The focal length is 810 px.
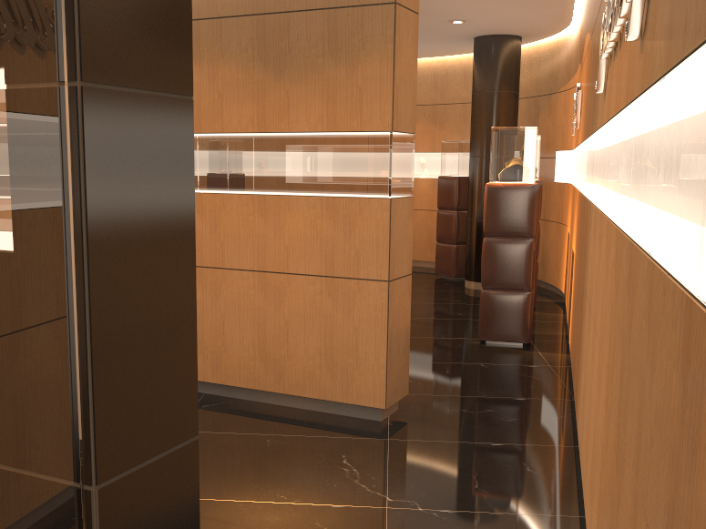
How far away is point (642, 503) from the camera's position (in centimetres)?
173

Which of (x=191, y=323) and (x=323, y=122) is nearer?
(x=191, y=323)

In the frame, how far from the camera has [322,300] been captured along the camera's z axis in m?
5.26

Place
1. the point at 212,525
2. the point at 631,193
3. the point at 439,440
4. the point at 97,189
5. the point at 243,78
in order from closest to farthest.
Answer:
1. the point at 97,189
2. the point at 631,193
3. the point at 212,525
4. the point at 439,440
5. the point at 243,78

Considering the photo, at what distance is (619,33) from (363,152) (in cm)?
217

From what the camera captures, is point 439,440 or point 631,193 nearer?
point 631,193

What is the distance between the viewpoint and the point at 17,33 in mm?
1496

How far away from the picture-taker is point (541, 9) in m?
8.86

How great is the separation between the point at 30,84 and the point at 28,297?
0.41m

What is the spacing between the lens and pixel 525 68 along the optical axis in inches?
454

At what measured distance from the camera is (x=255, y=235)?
542 centimetres

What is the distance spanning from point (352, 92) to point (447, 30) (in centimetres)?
565

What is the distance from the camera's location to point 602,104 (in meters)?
4.13

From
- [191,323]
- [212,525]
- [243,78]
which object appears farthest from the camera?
[243,78]

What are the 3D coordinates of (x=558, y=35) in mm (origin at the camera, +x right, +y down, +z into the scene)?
(2650, -2957, 10668)

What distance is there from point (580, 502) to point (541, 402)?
67.9 inches

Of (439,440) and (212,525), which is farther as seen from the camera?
(439,440)

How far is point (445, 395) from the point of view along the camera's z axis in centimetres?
587

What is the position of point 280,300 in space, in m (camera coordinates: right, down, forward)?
(-0.49, 0.24, 5.39)

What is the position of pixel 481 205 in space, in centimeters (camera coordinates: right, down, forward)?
(170, -78, 1082)

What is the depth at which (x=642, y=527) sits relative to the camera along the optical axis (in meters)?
1.71

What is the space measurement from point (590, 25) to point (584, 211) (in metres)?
1.68

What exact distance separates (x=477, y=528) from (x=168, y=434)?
215cm
